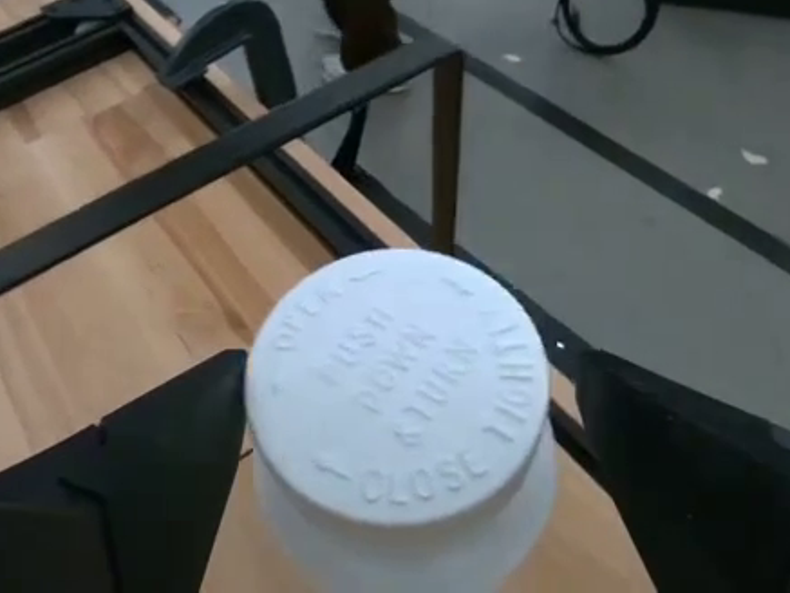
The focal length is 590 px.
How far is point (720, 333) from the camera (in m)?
1.188
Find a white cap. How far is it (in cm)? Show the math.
Pixel: (398, 393)
Edge pixels: (252, 424), (545, 418)
Span in pixels = √((545 − 252)² + (424 − 418)²) = 293 px
Real span ≈ 4.7 cm
Distance = focal length × real span / span in pixels = 590 × 4.7 / 293 = 9.5 cm
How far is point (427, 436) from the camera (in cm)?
9.2
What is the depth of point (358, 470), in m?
0.090
